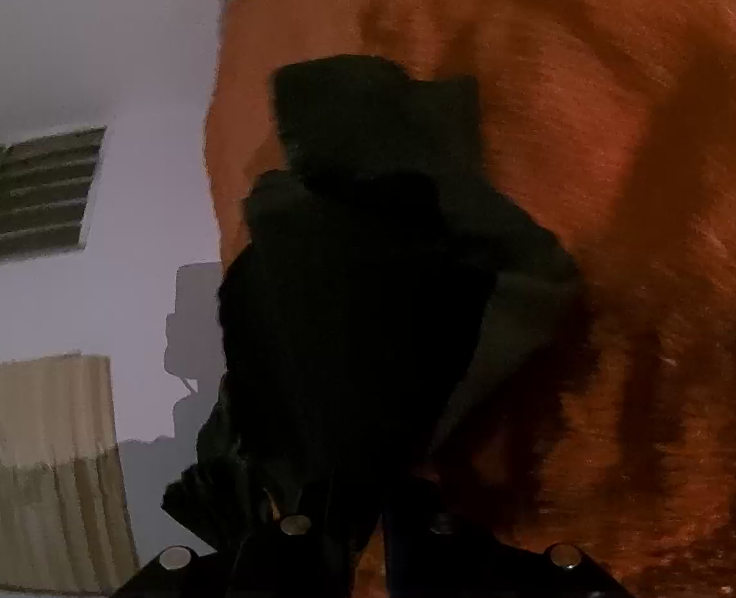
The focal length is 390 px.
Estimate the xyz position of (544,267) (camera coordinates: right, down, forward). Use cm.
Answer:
(4.2, -0.8, 8.7)

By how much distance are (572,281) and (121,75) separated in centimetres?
149.1

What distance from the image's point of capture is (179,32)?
0.943 m

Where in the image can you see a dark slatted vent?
(5,204)

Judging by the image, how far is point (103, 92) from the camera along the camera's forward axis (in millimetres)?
1008

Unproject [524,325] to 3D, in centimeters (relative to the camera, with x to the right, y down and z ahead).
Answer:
(3.6, 0.6, 8.6)

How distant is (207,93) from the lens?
1.154 metres

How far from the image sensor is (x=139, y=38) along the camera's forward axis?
0.900 m

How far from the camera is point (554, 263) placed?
0.283 ft

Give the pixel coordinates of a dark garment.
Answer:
(369, 294)

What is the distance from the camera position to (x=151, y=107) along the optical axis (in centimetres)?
107.5

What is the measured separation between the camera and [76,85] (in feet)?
3.039

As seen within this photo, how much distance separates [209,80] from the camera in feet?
3.792

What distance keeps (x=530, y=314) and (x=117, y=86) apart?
1509mm
